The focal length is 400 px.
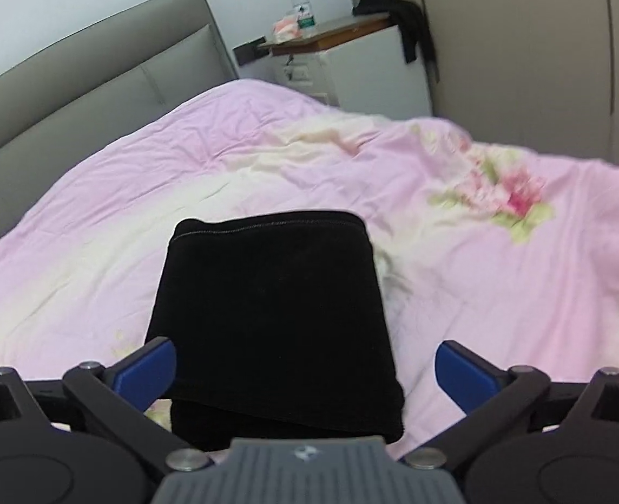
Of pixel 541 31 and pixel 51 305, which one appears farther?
pixel 541 31

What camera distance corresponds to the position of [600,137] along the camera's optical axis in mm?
1371

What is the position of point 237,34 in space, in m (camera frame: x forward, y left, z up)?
(1.587, 0.314, 0.943)

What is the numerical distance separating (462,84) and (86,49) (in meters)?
1.60

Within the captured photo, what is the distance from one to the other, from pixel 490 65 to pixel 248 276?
66.01 inches

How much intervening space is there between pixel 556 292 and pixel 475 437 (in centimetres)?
43.9

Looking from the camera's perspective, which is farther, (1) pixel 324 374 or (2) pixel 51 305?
(2) pixel 51 305

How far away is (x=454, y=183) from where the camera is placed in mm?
601

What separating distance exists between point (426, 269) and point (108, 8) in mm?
1503

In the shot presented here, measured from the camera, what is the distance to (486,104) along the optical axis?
170.5 centimetres

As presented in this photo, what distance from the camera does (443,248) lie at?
52.8 centimetres

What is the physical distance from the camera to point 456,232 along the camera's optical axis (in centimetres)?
54.6

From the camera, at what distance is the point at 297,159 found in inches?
30.90

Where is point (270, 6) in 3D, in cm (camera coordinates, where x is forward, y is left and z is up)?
(162.6, 17.9, 111.9)

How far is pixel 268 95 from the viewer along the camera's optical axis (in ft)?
3.50

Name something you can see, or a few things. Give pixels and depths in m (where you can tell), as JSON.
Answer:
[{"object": "grey headboard", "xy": [42, 98], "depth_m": 1.054}, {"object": "water bottle", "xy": [304, 8]}, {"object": "dark garment", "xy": [411, 17], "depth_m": 1.564}, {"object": "nightstand", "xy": [334, 38], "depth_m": 1.380}]

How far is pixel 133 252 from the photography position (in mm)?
688

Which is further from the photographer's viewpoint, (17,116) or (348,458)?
(17,116)
